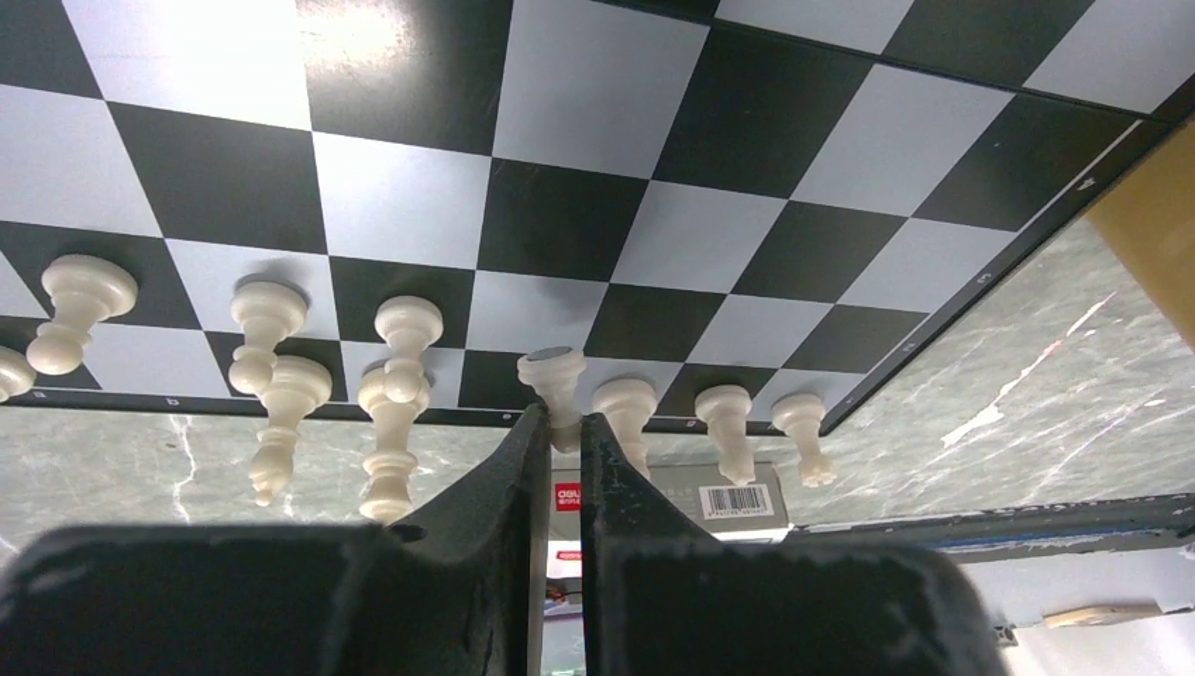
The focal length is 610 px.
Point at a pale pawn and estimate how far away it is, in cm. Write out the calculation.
Location: (89, 288)
Edges: (72, 370), (95, 258)
Apparent size = sqrt((95 - 72)^2 + (370 - 258)^2) = 114 px
Physical size: about 2.3 cm
Depth = focal length * physical size / apparent size = 610 * 2.3 / 114 = 12.3 cm
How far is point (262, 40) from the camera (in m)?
0.092
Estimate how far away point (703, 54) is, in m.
0.101
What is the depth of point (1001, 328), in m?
0.210
